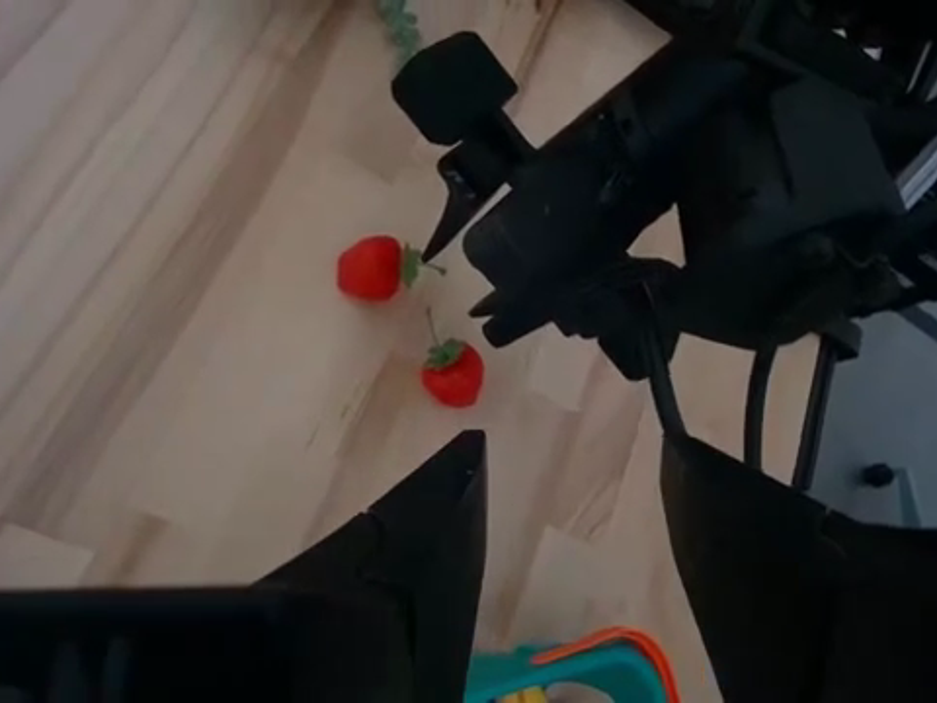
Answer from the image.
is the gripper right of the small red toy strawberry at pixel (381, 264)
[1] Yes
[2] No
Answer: [1]
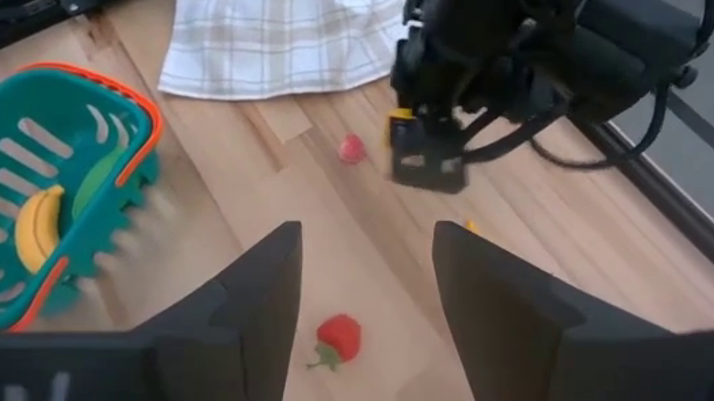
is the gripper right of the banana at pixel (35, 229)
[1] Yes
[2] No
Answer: [1]
